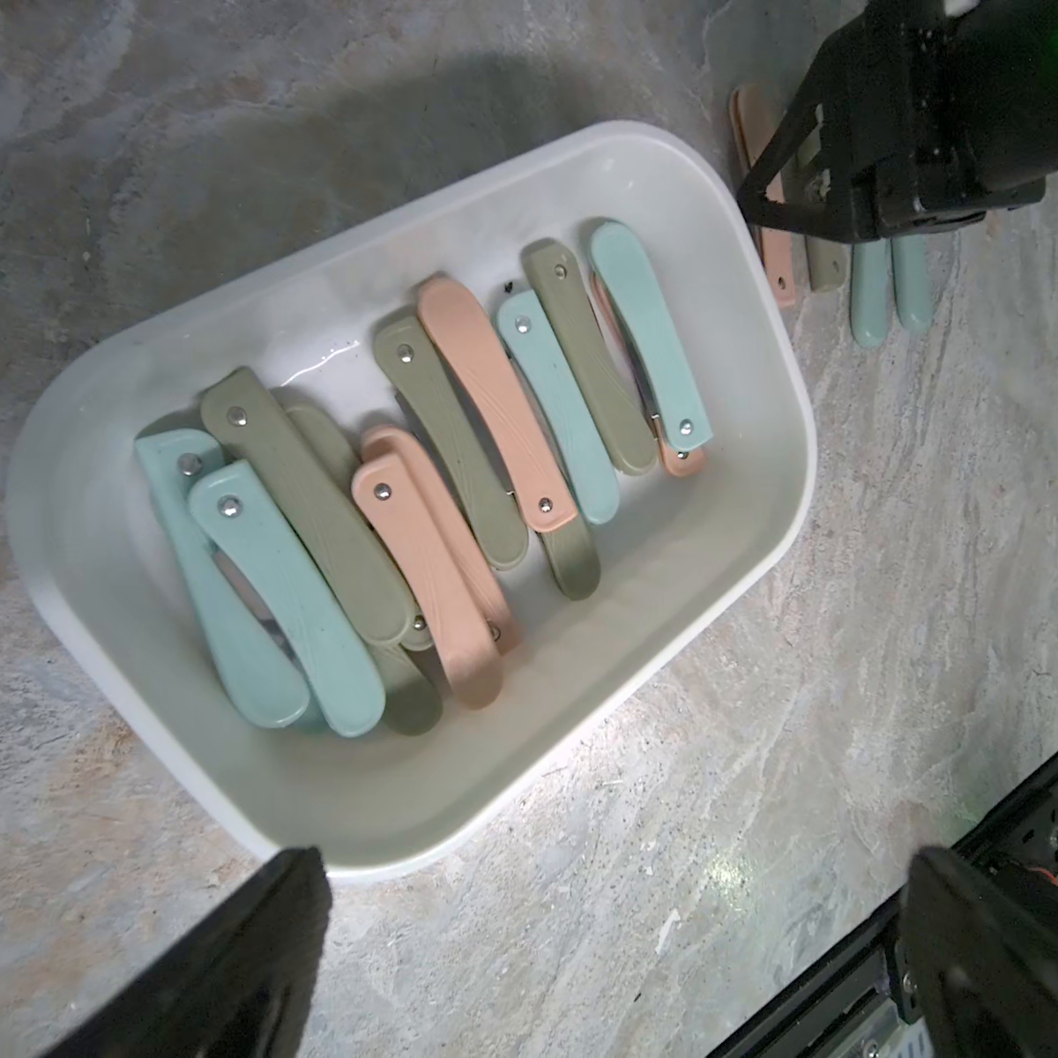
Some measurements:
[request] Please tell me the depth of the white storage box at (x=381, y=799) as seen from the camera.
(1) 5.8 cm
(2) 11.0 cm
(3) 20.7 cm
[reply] 3
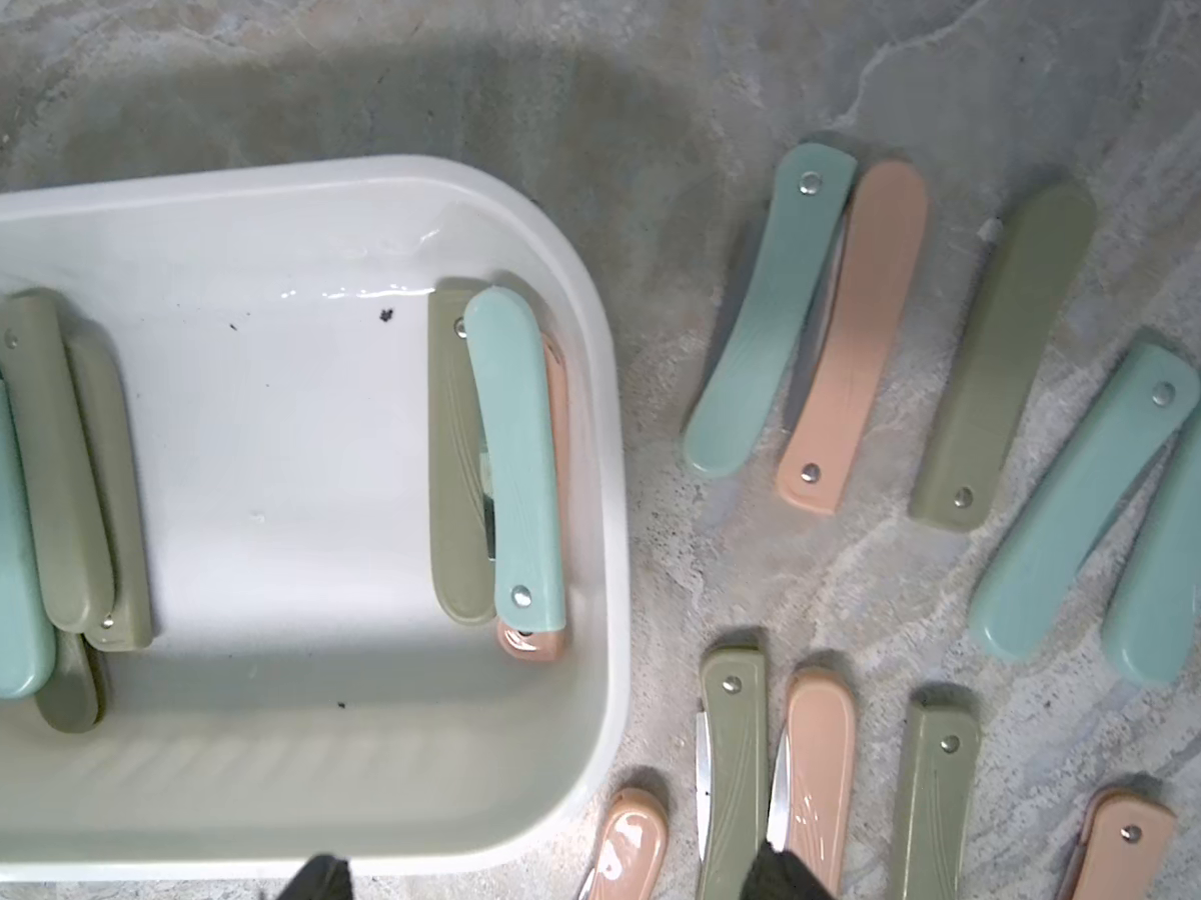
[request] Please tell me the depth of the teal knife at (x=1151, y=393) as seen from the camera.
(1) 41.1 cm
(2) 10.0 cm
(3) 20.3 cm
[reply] 3
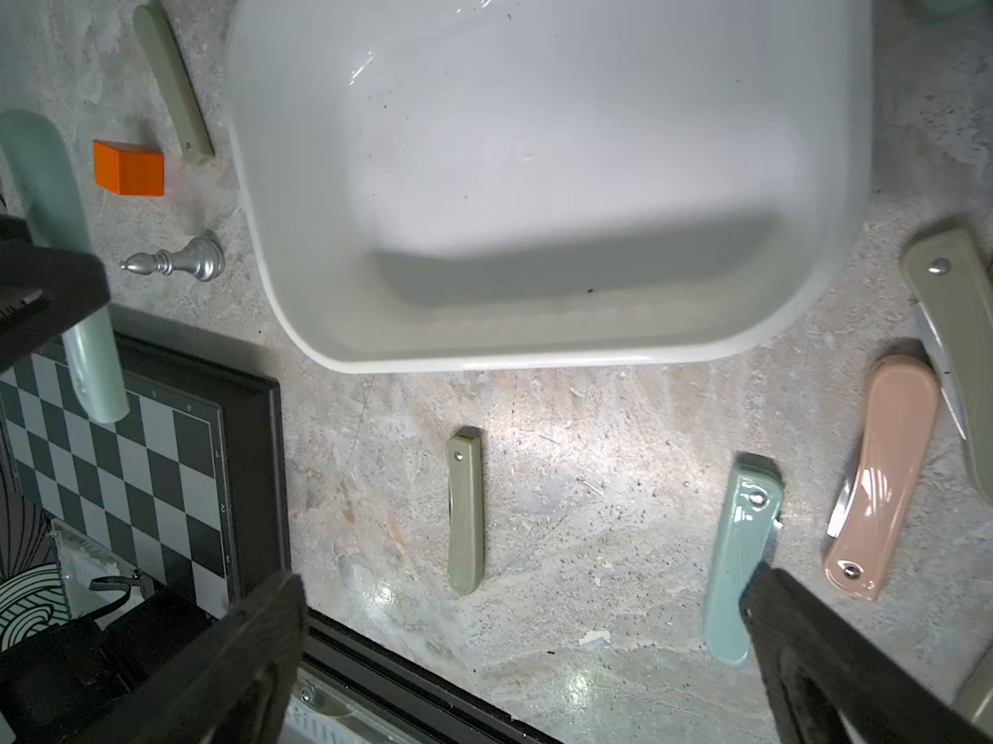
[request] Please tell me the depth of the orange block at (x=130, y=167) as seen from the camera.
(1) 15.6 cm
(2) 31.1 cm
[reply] 2
